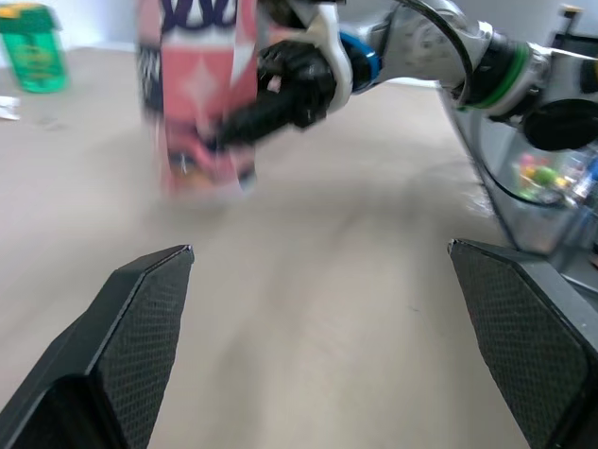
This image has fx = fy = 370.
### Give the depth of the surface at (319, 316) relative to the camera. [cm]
Approximately 23.4 cm.

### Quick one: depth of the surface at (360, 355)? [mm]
I'd say 213 mm.

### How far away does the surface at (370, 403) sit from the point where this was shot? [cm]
Depth: 19.1 cm.

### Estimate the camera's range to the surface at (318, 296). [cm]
That's 24.7 cm.

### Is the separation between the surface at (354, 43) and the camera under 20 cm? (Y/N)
N

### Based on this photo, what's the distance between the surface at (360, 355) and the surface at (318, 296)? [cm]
About 5.0 cm, straight-line.

